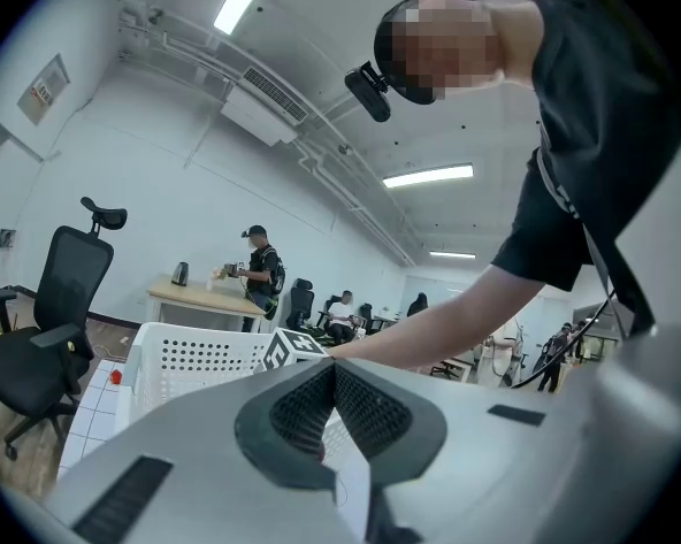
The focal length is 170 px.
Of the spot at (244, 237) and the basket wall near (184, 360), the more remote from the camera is the spot at (244, 237).
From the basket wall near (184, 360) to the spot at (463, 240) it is 638 centimeters.
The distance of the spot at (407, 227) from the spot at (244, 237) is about 444 centimeters.
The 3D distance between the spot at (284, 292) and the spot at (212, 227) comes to 150 centimeters.
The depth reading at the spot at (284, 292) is 283 centimeters.
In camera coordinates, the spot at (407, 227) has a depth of 497 centimeters.
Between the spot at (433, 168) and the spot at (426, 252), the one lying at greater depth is the spot at (426, 252).
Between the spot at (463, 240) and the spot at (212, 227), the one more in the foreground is the spot at (212, 227).
